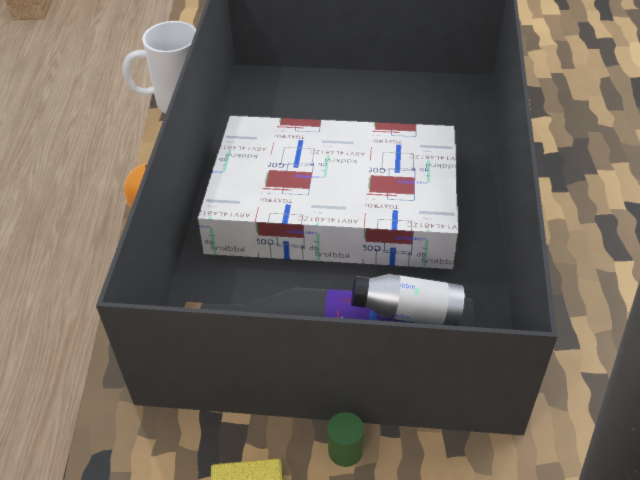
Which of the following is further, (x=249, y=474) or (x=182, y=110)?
(x=182, y=110)

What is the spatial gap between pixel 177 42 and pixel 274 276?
413 mm

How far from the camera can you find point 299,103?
1152 millimetres

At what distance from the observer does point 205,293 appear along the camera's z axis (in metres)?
0.920

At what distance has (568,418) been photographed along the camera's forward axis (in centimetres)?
80.4

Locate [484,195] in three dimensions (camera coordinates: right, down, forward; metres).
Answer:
(0.211, -0.057, 1.017)

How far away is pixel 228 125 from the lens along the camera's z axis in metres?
1.031

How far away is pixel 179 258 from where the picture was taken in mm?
957

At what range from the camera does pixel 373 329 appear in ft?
2.246

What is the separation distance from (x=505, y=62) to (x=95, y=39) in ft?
5.316

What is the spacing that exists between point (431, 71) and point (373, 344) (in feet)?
2.013

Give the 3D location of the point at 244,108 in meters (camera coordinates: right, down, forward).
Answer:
(-0.109, -0.190, 1.148)

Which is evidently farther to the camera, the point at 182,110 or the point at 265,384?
the point at 182,110

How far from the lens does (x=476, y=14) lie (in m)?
1.115

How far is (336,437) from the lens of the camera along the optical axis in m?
0.746

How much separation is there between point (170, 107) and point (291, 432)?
379 mm

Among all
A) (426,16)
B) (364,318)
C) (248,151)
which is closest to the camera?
(364,318)
